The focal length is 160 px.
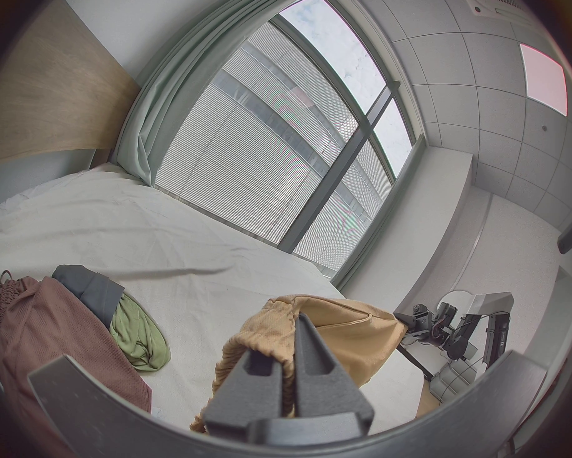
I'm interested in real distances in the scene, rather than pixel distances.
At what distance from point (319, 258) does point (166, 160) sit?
1741 millimetres

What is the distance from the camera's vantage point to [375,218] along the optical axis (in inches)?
79.39

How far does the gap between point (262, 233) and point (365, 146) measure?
1469mm

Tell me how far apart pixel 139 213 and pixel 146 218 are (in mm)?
44

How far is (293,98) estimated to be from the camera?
1.093 metres

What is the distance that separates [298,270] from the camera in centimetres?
124.3

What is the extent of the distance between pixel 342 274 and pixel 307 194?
117.2 centimetres

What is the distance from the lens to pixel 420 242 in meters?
1.658

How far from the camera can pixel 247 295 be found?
56.8 cm

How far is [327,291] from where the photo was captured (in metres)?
1.210

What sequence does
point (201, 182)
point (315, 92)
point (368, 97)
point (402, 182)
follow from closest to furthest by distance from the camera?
point (201, 182) → point (315, 92) → point (368, 97) → point (402, 182)

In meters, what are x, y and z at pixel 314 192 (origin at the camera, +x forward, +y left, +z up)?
(1.600, -0.287, 0.370)

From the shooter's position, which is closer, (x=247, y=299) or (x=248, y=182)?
(x=247, y=299)

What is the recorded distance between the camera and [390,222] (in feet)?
6.637

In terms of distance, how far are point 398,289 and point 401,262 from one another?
0.334 meters

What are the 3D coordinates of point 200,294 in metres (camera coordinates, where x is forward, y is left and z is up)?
(0.420, 0.250, -0.192)

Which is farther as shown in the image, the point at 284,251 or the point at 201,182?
the point at 284,251

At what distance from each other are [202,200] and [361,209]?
5.745 feet

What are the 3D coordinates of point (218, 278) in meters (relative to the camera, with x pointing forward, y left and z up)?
(0.545, 0.245, -0.180)

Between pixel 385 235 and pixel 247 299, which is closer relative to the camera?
pixel 247 299

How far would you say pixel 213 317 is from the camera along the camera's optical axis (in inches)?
14.87

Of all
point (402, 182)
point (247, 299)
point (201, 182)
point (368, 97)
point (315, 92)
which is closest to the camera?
point (247, 299)

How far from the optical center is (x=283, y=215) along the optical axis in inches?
59.73
